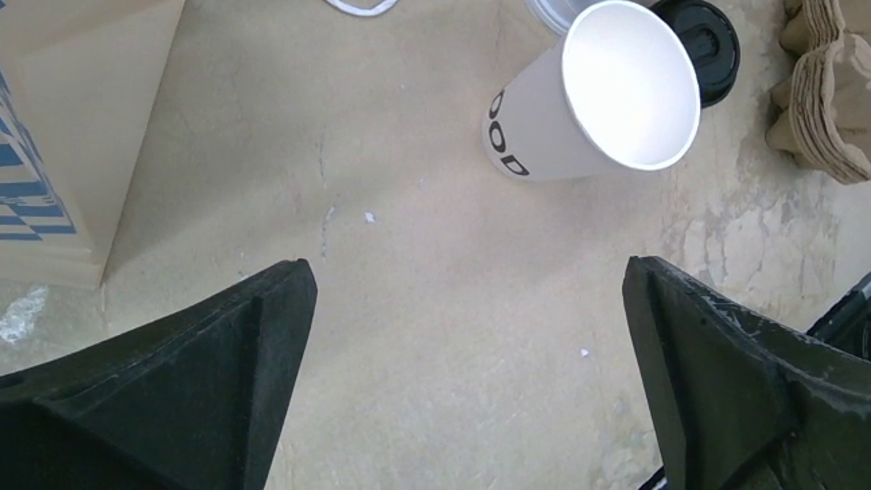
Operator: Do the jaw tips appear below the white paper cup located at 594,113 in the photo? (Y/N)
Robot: Y.
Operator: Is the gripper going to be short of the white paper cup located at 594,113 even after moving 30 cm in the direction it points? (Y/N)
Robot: N
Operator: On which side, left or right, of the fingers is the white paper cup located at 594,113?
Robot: I'm going with right.
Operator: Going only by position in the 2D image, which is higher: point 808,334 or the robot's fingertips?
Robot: The robot's fingertips are higher in the 2D image.
